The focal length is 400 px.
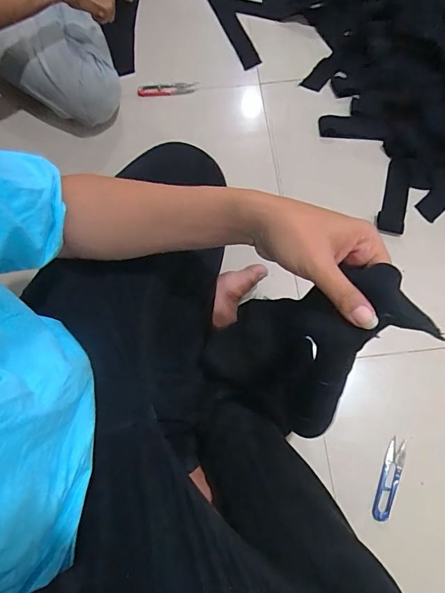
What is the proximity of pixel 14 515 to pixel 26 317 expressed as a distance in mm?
168

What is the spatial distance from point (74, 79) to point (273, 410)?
2.126 ft

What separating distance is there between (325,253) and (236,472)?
0.284m

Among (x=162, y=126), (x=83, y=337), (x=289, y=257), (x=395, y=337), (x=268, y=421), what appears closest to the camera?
(x=289, y=257)

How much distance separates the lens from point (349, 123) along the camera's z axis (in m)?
0.804

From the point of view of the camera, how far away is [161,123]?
0.828 metres

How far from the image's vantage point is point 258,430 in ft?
1.675

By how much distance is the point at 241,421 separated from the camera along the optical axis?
0.519 m

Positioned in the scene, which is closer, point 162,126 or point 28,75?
point 28,75

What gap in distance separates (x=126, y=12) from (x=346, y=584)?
3.444 ft

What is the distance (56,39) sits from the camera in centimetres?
70.2

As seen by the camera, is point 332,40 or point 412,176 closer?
point 412,176

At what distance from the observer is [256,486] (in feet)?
1.482

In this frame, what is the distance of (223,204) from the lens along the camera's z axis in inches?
14.51

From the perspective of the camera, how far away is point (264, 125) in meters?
0.794

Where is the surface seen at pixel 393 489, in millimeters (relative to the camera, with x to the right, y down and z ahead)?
(255, 288, 595)

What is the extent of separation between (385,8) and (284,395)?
2.758ft

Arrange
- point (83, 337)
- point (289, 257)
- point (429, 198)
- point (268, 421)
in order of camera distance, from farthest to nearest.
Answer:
point (429, 198), point (268, 421), point (83, 337), point (289, 257)

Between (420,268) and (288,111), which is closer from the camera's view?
(420,268)

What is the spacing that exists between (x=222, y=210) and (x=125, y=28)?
729mm

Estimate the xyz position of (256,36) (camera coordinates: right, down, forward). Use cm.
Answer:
(7.7, -58.8, 90.0)

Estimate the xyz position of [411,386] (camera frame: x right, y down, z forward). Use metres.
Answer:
(0.306, 0.147, 0.646)

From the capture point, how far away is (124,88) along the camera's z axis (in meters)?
0.816
